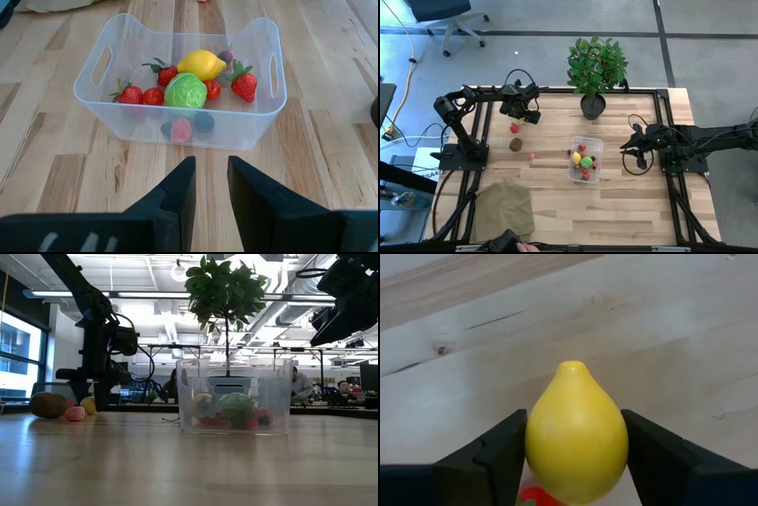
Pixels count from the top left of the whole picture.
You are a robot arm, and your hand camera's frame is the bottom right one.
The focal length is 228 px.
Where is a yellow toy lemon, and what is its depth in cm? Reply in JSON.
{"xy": [575, 432], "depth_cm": 8.0}
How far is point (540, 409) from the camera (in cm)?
8.9
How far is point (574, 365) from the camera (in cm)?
9.5
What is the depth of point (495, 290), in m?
0.10
